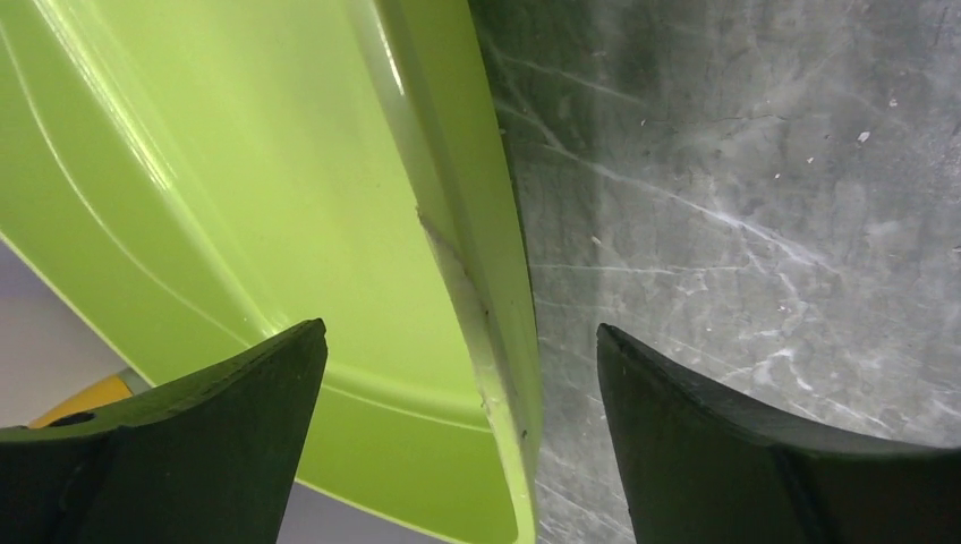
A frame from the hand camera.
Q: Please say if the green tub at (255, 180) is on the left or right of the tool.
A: left
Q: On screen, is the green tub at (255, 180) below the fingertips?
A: no
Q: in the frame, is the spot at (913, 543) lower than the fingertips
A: yes
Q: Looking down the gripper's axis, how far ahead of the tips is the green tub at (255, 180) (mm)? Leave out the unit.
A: 125
